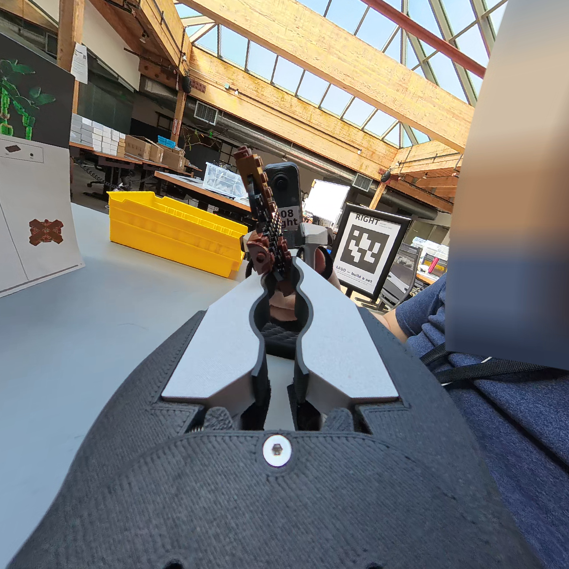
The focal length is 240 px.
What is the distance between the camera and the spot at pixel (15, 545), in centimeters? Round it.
Looks like 13 centimeters.
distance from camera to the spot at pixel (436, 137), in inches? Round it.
163 inches or so.
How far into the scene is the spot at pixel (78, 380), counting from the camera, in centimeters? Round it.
I'd estimate 22 centimeters.
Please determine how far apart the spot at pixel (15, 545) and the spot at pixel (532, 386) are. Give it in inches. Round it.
~14 inches
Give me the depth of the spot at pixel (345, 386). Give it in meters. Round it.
About 0.07 meters from the camera.
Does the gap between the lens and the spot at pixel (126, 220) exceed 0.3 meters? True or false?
True.
